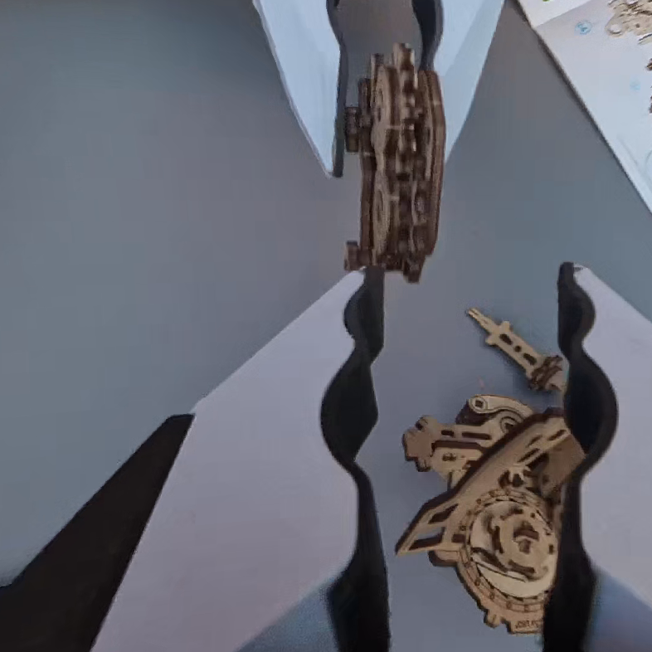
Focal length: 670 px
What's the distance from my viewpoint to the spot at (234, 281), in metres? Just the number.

0.308

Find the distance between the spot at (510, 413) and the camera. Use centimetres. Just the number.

22.2

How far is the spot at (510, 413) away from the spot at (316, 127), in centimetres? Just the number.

11.6

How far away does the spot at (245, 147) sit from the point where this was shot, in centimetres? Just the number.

33.2

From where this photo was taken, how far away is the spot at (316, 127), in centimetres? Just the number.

16.5

